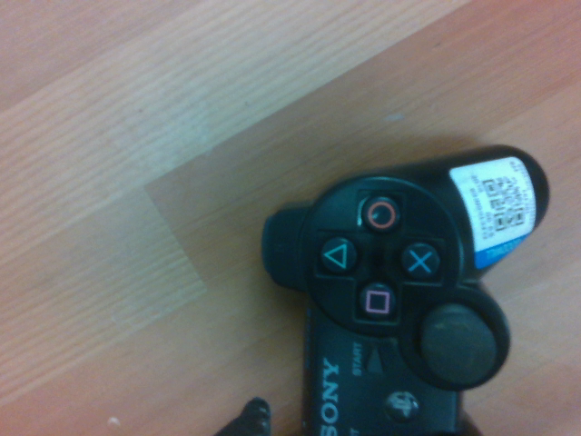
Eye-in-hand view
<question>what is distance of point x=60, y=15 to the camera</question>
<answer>approx. 18.9 centimetres</answer>
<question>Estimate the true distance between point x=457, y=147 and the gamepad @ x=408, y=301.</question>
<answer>approx. 7.3 centimetres</answer>
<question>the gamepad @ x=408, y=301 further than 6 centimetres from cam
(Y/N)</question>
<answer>Y</answer>
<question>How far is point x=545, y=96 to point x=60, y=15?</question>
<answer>approx. 17.3 centimetres</answer>
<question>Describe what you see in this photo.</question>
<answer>A black Sony game controller lies on a light wood-patterned surface, partly cut off by the bottom edge of the photo. Its four symbol buttons, a thumbstick and a white and blue sticker with a square code are visible. A small dark object pokes in at the bottom edge, to the left of the controller.</answer>
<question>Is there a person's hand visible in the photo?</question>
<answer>No, no hand is visible.</answer>
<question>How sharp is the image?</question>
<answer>It is somewhat soft and grainy, though the button symbols are still readable.</answer>
